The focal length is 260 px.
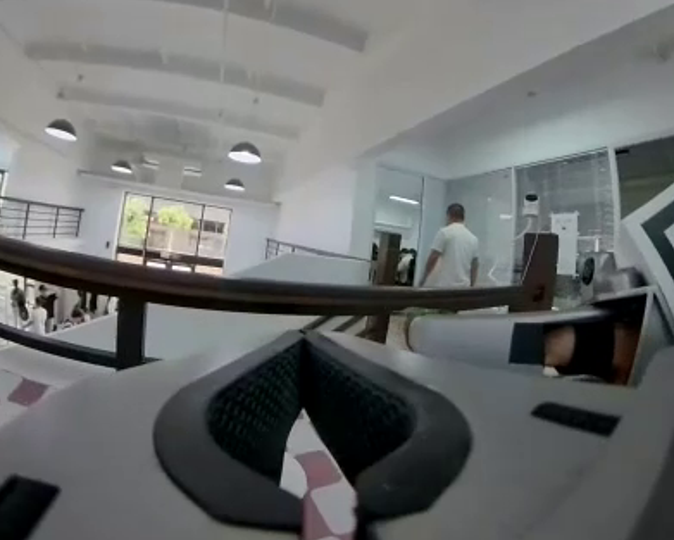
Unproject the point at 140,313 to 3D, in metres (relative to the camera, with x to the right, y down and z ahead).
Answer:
(-0.409, 0.111, 0.473)

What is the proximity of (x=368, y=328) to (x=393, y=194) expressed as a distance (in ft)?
7.509

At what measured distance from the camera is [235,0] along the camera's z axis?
180.0 cm

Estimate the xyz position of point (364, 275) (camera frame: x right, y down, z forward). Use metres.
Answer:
(0.254, 0.051, 2.443)

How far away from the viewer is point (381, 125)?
2409mm

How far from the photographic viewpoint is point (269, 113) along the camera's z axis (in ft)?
14.378

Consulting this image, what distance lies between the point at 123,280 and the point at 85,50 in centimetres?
521.2

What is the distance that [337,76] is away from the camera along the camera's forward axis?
333.3 cm

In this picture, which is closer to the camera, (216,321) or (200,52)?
(216,321)

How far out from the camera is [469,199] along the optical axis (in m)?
3.703

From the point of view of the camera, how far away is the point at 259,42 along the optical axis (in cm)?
252.4

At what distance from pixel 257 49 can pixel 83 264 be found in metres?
3.860

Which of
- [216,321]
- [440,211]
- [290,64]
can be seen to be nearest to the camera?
[216,321]

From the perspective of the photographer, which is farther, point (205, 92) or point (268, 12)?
point (205, 92)

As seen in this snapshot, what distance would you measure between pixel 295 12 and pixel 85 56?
365.9 cm

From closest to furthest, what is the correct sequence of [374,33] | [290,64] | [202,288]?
[202,288], [374,33], [290,64]

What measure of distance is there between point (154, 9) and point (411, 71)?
3288 mm

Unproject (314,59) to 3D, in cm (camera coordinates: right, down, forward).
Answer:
(-25.0, -297.3, 292.7)

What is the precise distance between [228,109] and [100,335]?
4646 mm

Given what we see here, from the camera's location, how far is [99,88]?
3.037 metres

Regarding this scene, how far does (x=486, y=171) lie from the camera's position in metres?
3.360

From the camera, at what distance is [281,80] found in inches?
136.74

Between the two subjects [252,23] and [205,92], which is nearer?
[252,23]
